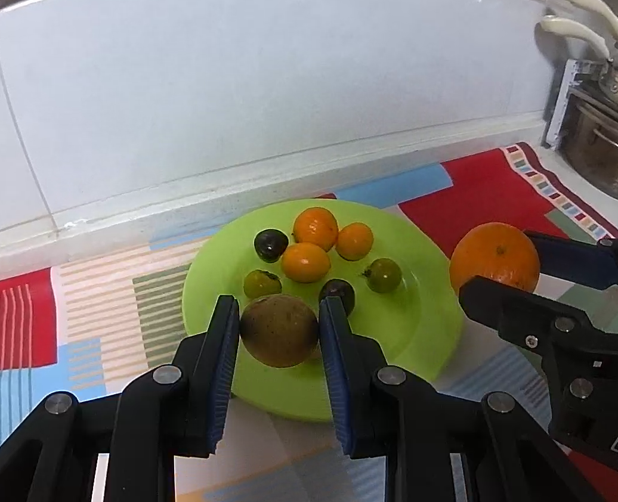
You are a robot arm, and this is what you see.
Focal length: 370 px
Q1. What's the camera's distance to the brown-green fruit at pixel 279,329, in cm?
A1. Looks like 11.7 centimeters.

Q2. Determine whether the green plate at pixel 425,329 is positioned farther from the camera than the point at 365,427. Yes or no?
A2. yes

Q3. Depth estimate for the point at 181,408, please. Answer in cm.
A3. Roughly 7.3 centimeters.

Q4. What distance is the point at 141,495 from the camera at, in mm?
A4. It's 46 millimeters away.

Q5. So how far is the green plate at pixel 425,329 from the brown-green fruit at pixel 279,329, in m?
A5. I'd say 0.178 meters.

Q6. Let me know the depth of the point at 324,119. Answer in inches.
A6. I'd say 13.3 inches.

